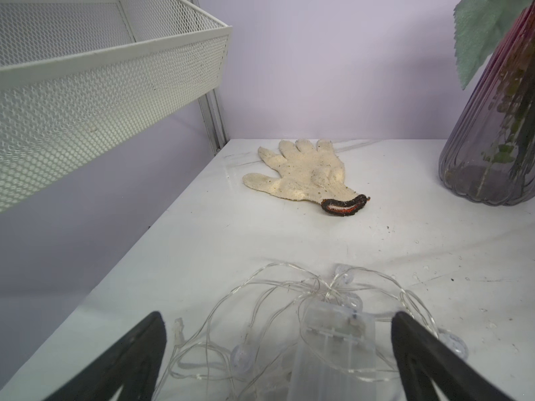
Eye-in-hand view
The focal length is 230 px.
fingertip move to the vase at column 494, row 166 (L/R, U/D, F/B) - 226 mm right, 7 mm up and 165 mm forward
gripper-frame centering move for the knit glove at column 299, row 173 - 27 mm right and 38 mm down
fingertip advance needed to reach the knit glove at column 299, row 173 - 264 mm
